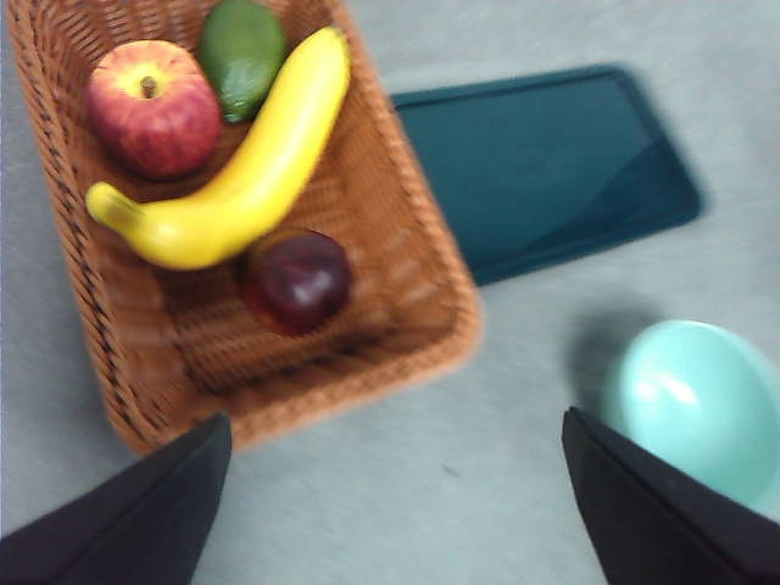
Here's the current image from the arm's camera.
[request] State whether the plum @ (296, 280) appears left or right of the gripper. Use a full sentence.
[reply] The plum @ (296, 280) is positioned to the gripper's left.
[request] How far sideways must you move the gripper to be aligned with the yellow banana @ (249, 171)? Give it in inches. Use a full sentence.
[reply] The left-right offset of the yellow banana @ (249, 171) with respect to the end effector is 3 in left.
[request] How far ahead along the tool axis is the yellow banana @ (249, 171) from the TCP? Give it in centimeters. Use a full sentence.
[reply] The along-axis distance from the fingertips to the yellow banana @ (249, 171) works out to 22 cm.
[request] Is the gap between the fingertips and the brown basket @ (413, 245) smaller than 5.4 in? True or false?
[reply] false
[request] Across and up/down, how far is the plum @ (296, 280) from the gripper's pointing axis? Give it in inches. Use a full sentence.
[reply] The sideways and vertical offset from the gripper's axis to the plum @ (296, 280) is 2 in left and 1 in down.
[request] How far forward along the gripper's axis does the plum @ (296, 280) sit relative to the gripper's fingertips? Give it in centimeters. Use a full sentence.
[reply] Ignoring sideways offset, the plum @ (296, 280) is ahead of the fingertips along the gripper's axis by 17 cm.
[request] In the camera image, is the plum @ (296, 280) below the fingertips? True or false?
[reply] False.
